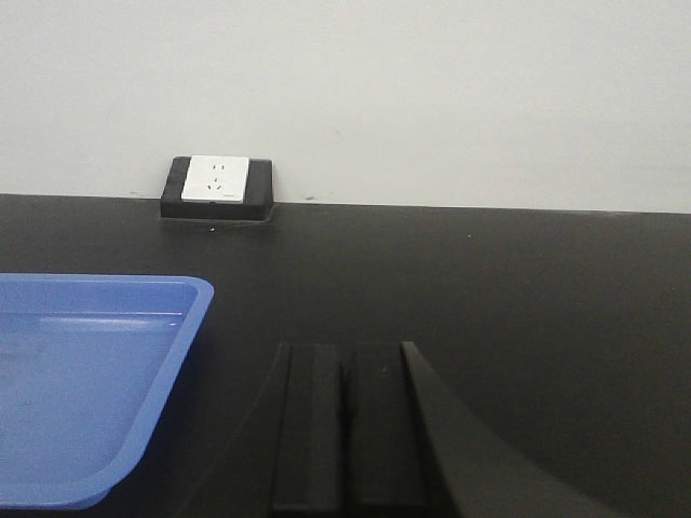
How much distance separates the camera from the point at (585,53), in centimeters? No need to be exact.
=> 76 centimeters.
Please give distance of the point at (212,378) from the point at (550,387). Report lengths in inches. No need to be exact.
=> 10 inches.
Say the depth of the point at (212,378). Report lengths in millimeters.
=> 413 millimeters.
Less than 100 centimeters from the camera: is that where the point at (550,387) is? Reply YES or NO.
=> YES.
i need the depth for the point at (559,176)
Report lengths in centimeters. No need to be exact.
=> 82 centimeters.
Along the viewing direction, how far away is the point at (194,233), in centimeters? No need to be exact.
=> 70 centimeters.
